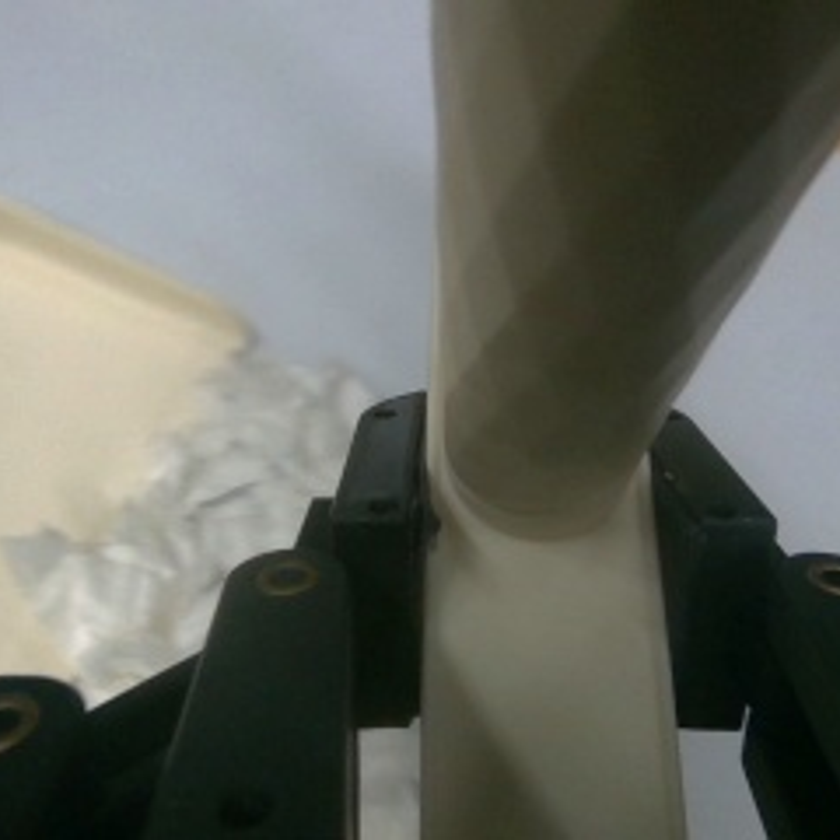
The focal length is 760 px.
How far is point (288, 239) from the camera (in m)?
0.24
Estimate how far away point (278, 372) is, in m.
0.22
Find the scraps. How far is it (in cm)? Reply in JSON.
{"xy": [176, 516], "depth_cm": 18.9}
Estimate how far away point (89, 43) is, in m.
0.27
